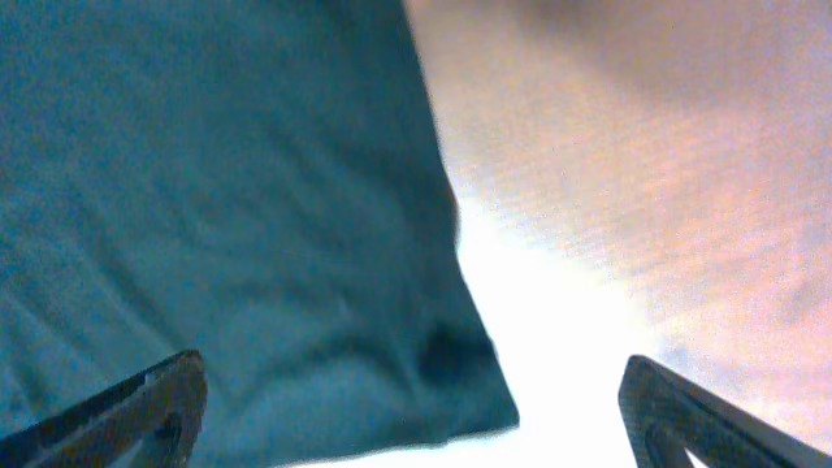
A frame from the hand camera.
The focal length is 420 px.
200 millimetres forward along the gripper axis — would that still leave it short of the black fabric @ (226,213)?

no

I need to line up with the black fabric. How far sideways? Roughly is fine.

left 95 millimetres

